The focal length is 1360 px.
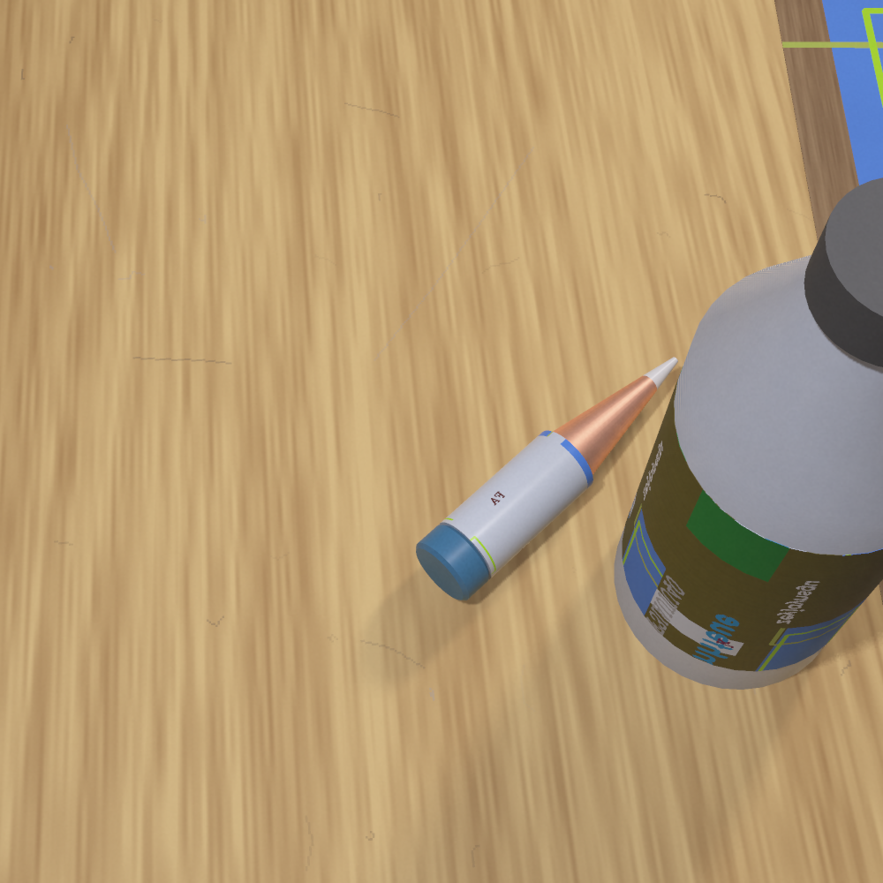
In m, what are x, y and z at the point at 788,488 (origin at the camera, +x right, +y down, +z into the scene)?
(0.063, 0.009, 0.246)

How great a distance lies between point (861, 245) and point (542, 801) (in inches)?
6.37

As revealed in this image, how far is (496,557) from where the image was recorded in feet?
1.103

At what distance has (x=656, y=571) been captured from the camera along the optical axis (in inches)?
12.16

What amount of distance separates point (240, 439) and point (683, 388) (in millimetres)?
143

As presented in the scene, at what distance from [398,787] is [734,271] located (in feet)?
0.580

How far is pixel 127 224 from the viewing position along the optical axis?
396 mm

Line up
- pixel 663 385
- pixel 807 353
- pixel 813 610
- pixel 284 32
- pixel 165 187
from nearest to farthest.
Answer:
1. pixel 807 353
2. pixel 813 610
3. pixel 663 385
4. pixel 165 187
5. pixel 284 32

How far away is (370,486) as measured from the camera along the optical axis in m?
0.360

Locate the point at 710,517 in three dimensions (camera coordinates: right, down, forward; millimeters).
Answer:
(53, 15, 270)

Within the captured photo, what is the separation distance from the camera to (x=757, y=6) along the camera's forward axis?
17.41 inches

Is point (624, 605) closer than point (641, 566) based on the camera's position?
No

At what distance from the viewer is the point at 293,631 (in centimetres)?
34.1

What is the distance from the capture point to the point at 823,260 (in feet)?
0.728

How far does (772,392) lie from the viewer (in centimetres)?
24.2

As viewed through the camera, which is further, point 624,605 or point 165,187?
point 165,187

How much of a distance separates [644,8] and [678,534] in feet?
0.728
